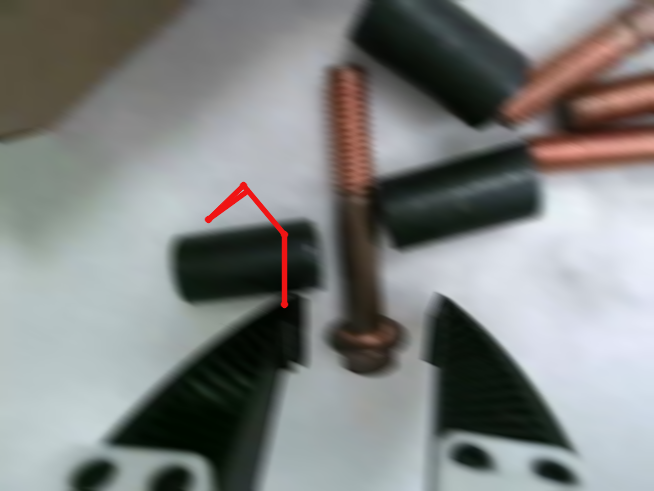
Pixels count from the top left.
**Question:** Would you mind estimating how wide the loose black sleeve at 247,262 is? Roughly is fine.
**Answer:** 0.02 m

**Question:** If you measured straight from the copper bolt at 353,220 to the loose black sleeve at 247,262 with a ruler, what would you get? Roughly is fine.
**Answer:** 0.03 m

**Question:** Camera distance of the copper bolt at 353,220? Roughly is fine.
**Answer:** 0.12 m

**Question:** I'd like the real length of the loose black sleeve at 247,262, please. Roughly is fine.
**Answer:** 0.04 m

